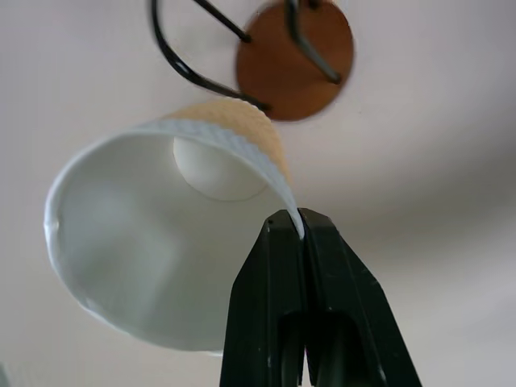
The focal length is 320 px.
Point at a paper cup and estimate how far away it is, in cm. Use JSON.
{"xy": [156, 211], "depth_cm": 13.0}
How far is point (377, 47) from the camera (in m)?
0.25
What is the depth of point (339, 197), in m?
0.28
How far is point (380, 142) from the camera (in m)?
0.26
